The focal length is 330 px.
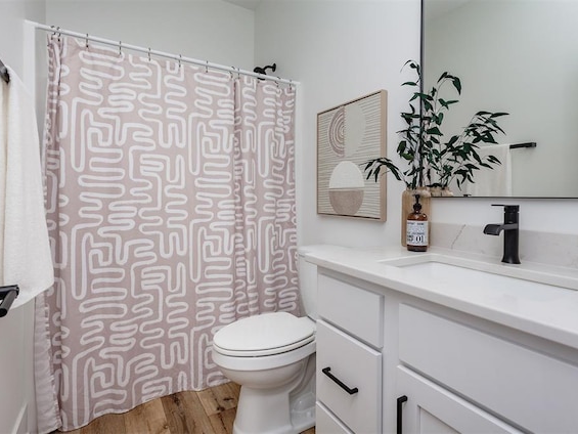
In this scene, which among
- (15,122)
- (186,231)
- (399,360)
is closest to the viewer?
(399,360)

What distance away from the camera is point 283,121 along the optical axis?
6.91 feet

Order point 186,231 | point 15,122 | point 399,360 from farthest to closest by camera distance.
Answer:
point 186,231
point 15,122
point 399,360

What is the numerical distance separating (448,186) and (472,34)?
21.6 inches

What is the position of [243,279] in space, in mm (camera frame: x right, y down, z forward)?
(-271, 378, 1963)

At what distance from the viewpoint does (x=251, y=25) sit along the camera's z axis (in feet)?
8.87

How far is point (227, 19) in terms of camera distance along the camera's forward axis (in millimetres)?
2581

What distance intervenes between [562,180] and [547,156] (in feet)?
0.28

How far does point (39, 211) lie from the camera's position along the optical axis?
3.58 ft

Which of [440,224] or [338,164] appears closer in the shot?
[440,224]

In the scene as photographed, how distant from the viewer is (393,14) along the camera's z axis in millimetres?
1487

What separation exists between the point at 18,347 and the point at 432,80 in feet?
6.60

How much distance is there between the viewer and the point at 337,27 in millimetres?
1821

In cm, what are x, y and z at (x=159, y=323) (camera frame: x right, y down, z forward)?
(-70, 57, 174)

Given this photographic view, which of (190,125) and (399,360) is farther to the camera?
(190,125)

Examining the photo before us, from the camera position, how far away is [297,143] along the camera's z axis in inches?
84.5

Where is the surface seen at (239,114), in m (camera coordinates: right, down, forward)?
(-0.29, -0.61, 1.93)

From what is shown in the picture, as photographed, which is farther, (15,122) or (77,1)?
(77,1)

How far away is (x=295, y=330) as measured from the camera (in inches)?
59.5

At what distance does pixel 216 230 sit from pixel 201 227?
0.09 meters

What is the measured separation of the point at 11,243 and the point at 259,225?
1233mm

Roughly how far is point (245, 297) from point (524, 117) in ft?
5.20

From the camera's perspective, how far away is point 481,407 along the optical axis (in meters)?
0.63
